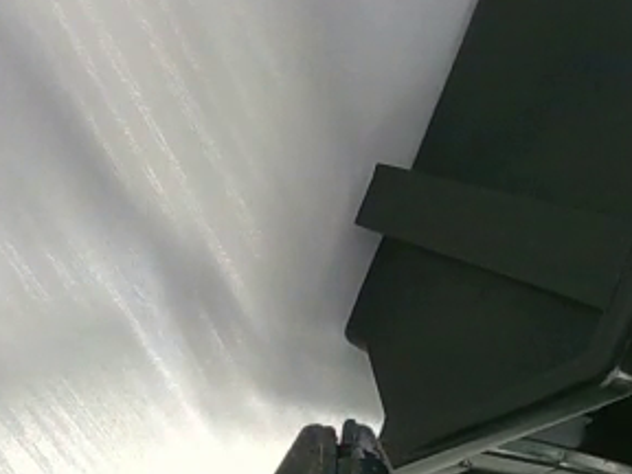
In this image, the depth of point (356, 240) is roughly 19 centimeters.
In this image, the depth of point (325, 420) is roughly 20 centimeters.
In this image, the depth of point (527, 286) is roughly 15 centimeters.
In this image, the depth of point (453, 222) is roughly 16 centimeters.
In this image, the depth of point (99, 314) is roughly 16 centimeters.
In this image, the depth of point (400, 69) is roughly 19 centimeters.
